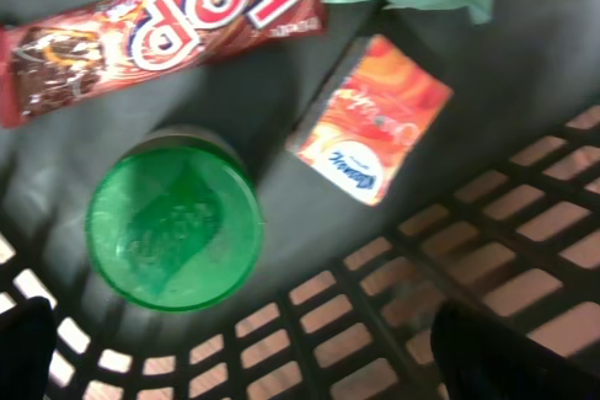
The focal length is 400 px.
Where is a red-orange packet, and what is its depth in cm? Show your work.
Position in the image: (387, 102)
Edges: (328, 179), (415, 61)
Apparent size = √((415 - 328)² + (179 - 61)²) = 147 px
Physical size ≈ 7.1 cm
Depth = focal length × physical size / apparent size = 400 × 7.1 / 147 = 19.3 cm
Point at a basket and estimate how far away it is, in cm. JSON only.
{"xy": [513, 244], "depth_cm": 17.7}
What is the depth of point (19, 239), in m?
0.218
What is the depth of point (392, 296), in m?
0.189
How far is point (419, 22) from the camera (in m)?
0.215
